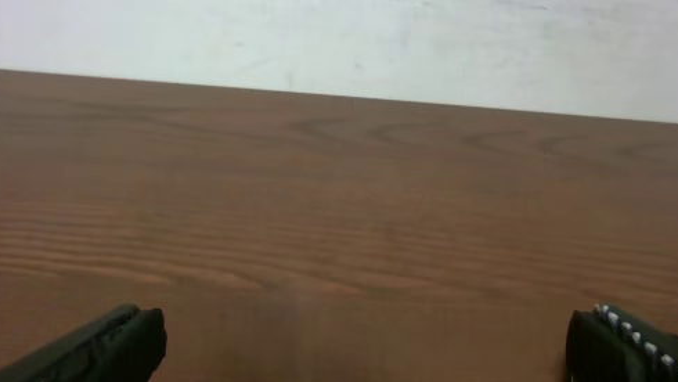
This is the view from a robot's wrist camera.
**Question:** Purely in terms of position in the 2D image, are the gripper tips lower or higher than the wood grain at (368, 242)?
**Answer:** Lower

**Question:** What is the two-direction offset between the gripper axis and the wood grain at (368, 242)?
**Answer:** 0.001 meters to the left; 0.142 meters down

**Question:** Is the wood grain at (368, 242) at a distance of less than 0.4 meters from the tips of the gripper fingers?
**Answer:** Yep

